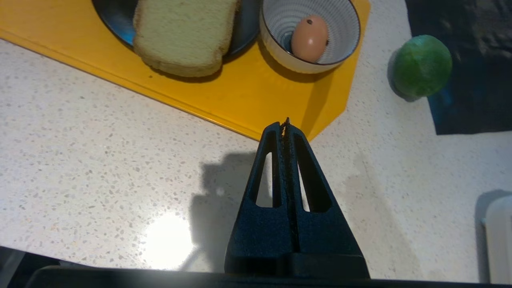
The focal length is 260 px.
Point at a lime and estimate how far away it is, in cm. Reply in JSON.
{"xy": [422, 66], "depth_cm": 29.9}
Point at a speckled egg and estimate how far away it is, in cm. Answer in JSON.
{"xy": [309, 38], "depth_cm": 27.8}
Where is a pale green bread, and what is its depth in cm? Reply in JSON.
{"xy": [183, 33], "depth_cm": 25.3}
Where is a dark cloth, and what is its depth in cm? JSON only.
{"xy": [476, 80], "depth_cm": 37.8}
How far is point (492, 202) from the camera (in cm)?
31.5
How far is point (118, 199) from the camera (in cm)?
25.1
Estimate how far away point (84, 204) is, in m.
0.245
